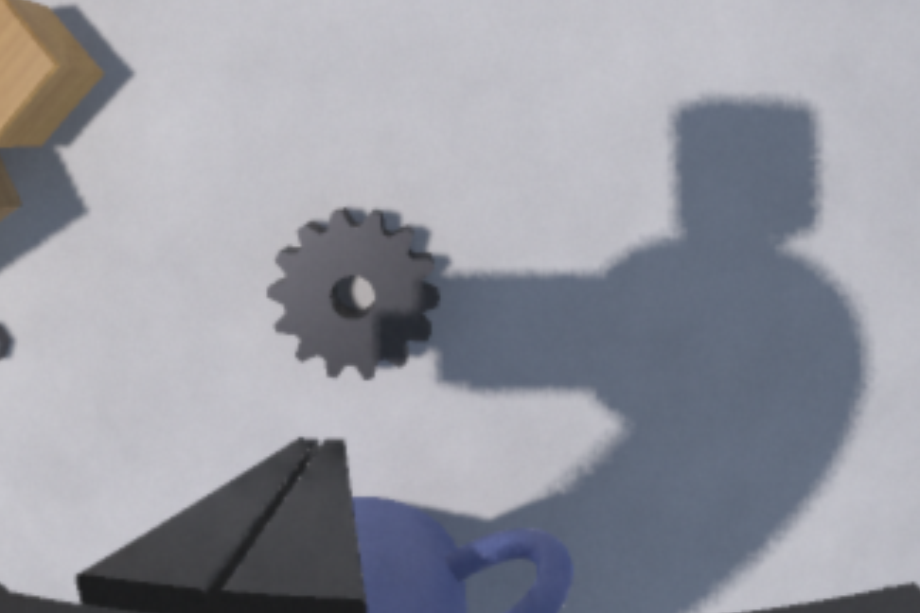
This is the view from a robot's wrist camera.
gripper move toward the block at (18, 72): 10.3 centimetres left / 6.8 centimetres up / 8.9 centimetres forward
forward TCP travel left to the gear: 10.8 centimetres
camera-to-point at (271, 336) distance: 22.7 centimetres
